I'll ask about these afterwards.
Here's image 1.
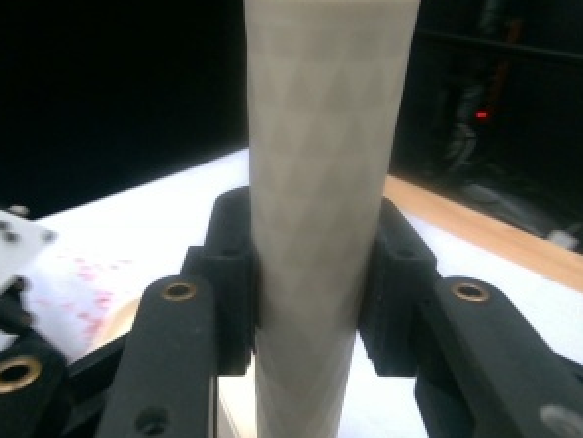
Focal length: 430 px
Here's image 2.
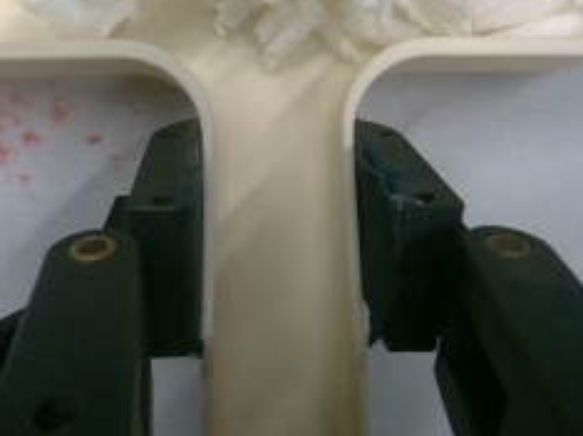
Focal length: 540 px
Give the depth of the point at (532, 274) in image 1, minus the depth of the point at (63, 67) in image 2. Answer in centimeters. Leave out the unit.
32.2
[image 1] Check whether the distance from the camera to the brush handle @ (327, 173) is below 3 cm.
nope
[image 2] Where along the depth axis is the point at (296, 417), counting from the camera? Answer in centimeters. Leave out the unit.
9.6
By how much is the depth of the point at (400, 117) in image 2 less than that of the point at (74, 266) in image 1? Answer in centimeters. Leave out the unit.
26.7
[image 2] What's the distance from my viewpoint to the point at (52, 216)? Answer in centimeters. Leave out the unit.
10.7
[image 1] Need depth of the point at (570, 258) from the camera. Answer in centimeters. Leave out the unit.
46.2
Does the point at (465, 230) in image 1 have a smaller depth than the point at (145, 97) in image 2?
nope
